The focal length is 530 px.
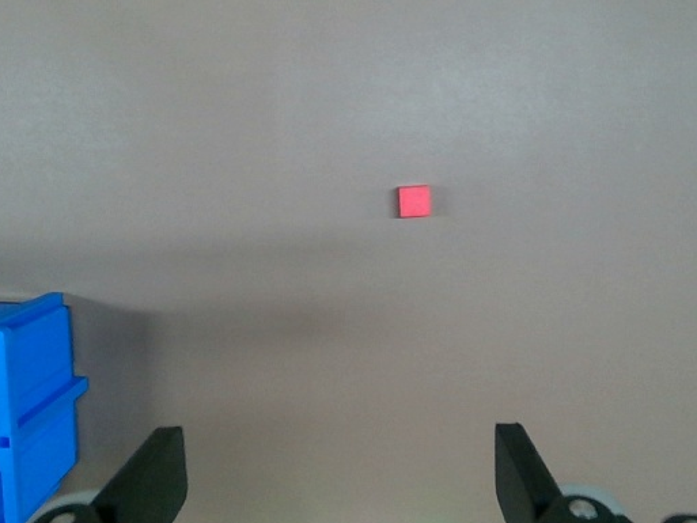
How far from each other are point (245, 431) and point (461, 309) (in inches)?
13.30

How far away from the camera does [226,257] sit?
2.255 ft

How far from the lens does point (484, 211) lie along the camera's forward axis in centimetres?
65.2

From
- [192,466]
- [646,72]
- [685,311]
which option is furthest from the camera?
[192,466]

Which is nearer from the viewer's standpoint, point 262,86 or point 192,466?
point 262,86

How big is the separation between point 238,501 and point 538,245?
542 mm

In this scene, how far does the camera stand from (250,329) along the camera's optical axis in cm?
70.4

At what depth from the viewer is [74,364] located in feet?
2.39

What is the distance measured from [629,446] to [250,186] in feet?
2.01

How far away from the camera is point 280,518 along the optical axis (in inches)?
29.78

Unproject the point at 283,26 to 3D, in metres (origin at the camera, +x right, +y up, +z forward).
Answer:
(-0.078, 0.283, 0.626)

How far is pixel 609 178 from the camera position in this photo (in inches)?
24.91

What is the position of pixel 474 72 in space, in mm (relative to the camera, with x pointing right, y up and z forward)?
(153, 229, 620)

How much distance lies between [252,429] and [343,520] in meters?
0.18

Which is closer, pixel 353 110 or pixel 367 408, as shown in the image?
pixel 353 110

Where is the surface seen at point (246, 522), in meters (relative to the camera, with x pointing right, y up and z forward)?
(-0.143, -0.368, 0.761)

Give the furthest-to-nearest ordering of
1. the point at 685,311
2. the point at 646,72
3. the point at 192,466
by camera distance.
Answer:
the point at 192,466
the point at 685,311
the point at 646,72

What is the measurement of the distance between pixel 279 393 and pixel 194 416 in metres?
0.12

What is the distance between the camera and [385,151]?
64.6 cm

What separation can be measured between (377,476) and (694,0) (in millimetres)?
724

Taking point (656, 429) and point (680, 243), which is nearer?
point (680, 243)

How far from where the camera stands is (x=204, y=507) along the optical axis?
0.76 meters

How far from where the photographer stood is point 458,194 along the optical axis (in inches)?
25.60
